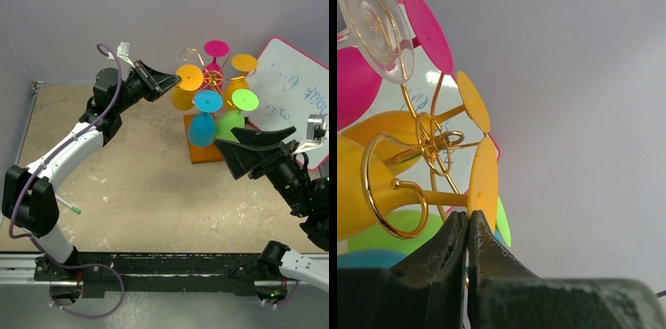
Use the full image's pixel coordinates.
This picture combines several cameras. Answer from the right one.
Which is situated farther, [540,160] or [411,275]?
[540,160]

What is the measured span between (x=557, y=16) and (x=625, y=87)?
0.224 m

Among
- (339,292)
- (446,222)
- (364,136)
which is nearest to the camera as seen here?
(339,292)

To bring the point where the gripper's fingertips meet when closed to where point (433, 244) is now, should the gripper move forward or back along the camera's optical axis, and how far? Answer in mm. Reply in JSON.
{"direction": "back", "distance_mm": 52}

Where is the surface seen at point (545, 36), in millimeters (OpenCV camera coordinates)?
(101, -297, 689)

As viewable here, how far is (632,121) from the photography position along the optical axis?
69.7 centimetres

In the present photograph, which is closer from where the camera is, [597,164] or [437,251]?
[437,251]

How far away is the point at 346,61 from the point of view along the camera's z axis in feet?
0.854

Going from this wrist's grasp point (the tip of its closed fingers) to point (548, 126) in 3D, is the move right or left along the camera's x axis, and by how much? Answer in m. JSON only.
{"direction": "right", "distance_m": 0.129}

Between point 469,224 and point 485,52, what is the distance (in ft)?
2.183

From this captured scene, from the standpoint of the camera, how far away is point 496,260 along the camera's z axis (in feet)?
0.273

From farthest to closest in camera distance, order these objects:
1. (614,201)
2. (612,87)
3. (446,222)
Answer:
1. (614,201)
2. (612,87)
3. (446,222)

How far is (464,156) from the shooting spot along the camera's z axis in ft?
2.259

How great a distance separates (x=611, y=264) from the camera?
76.3 centimetres

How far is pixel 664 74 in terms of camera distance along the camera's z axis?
0.670 metres

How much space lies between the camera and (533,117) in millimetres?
727

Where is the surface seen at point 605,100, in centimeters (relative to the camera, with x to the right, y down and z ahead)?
(24.0, -14.7, 69.7)

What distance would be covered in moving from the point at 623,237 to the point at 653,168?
0.610 ft

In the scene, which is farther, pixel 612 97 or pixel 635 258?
pixel 635 258

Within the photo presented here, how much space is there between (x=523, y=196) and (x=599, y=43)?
15.78 inches

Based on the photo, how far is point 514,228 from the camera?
2.556 feet

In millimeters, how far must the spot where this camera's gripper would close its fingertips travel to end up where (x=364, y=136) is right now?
237

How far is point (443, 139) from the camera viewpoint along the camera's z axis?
9.75 inches

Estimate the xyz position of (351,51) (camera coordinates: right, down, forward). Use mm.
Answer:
(-137, -104, 261)

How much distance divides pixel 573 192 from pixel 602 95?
24.2 centimetres

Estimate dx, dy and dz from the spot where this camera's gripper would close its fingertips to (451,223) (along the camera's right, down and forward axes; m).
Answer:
(-0.004, -0.002, -0.029)

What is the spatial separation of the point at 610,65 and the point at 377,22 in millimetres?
612
